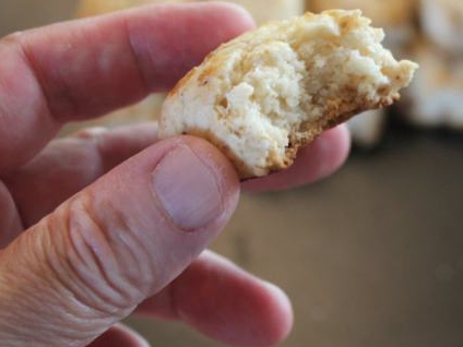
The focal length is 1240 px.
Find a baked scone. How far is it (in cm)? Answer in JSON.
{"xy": [284, 88], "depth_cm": 23.2}
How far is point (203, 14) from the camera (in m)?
0.28
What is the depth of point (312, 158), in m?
0.29
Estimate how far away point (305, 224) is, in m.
0.34
